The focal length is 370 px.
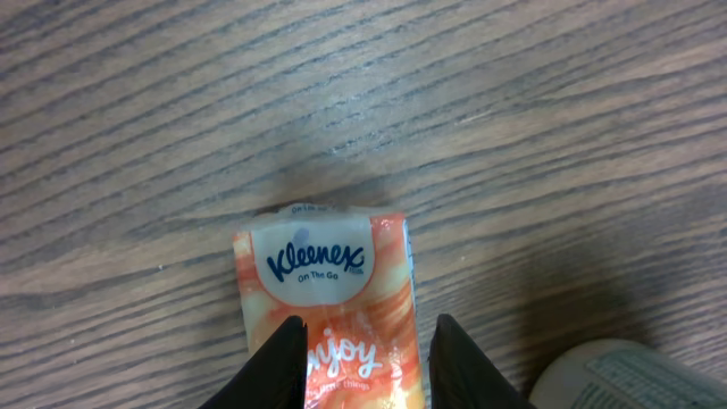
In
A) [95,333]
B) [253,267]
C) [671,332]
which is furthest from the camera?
[671,332]

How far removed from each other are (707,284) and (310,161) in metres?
0.17

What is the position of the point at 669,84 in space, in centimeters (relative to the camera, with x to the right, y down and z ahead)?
(11.8, -4.7, 14.2)

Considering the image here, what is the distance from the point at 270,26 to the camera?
4.99 inches

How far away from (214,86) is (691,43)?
180 mm

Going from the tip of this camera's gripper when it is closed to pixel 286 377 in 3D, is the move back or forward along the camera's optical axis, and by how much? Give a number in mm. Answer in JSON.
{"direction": "back", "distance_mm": 23}

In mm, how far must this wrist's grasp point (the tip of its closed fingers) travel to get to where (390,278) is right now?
20

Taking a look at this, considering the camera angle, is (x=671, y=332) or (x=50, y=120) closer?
(x=50, y=120)

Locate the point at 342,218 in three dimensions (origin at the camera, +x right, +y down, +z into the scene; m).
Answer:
(-0.006, 0.004, 0.108)

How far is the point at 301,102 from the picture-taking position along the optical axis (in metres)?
0.13

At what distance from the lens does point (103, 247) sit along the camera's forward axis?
0.410ft

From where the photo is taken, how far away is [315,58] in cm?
12.9

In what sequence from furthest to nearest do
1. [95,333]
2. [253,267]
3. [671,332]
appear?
[671,332] > [95,333] > [253,267]

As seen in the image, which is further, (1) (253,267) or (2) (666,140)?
(2) (666,140)

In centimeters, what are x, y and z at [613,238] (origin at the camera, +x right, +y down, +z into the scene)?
(9.7, 1.3, 14.3)

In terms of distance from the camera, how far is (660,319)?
0.15m

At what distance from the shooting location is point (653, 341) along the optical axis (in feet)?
0.48

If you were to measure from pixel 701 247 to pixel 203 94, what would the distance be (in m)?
0.20

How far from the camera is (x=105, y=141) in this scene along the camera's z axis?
0.12m

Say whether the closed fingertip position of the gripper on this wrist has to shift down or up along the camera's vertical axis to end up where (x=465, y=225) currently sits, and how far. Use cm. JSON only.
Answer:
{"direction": "up", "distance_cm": 2.6}

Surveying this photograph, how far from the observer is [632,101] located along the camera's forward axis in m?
0.14

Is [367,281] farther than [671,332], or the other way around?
[671,332]

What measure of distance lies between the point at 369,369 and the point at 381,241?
38 millimetres

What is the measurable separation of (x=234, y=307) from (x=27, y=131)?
0.09 metres

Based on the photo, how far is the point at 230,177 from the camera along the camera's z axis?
0.420ft

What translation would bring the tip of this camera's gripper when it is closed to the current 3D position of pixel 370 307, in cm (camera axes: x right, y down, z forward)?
(0.3, -0.4, 1.2)
